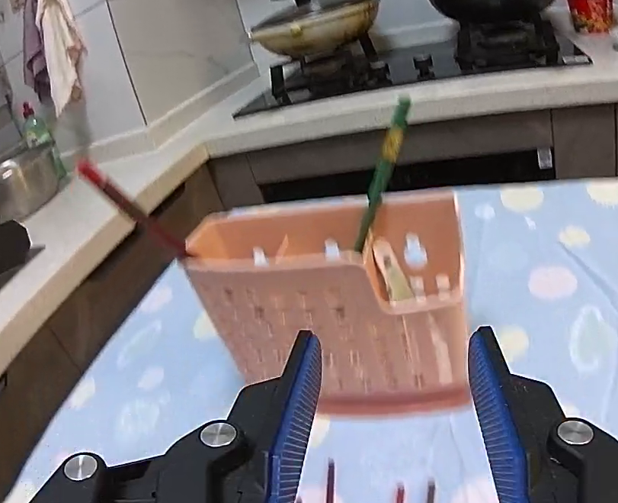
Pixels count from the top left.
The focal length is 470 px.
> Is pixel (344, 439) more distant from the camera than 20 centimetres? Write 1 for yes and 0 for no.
1
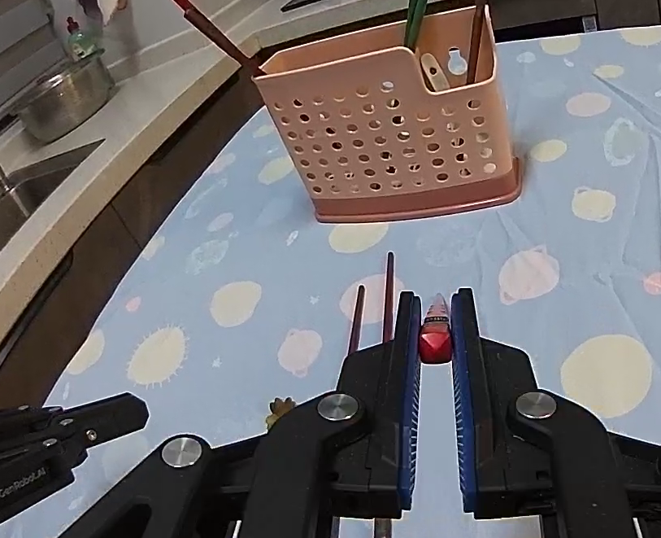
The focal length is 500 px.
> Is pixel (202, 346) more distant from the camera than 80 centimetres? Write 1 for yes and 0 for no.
0
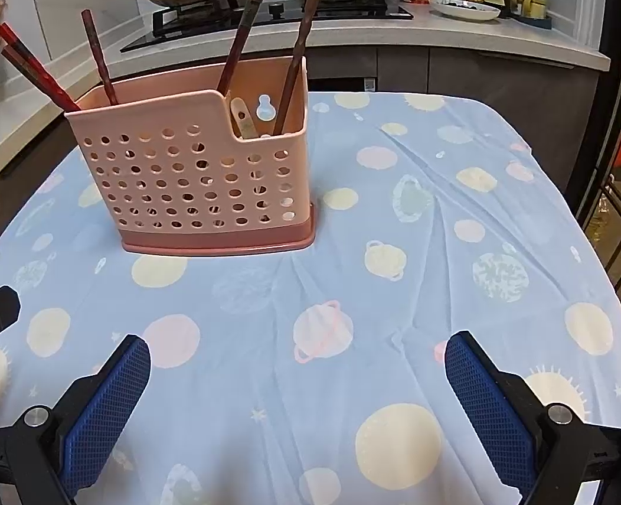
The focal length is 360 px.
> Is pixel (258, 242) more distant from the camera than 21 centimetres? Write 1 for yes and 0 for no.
1
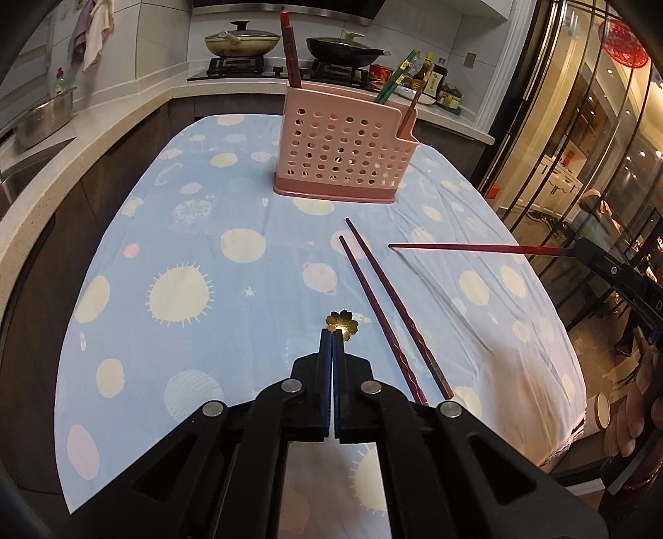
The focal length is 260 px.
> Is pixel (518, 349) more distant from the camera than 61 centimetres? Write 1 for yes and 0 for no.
0
